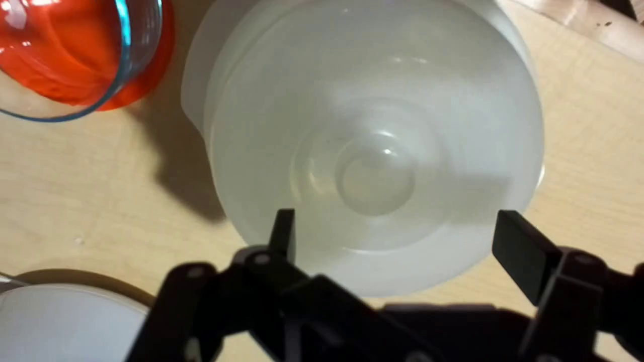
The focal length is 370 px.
<question>So how far away from us is point (126, 65) in this picture in cm?</question>
<answer>23.1 cm</answer>
<question>From this vantage point, how far off is point (25, 72) in cm?</question>
<answer>29.4 cm</answer>
<question>Which is more close to camera, point (298, 192) or point (49, 27)?</question>
<answer>point (298, 192)</answer>
<question>is point (543, 35) nearer to camera compared to point (317, 245)</question>
<answer>no</answer>
<question>What's the depth of point (81, 26) in this frame in cm?</question>
<answer>28.8 cm</answer>
<question>I need the actual distance from point (25, 72) to point (126, 65), not the on-screen one. In cm, please.</question>
<answer>13.1 cm</answer>
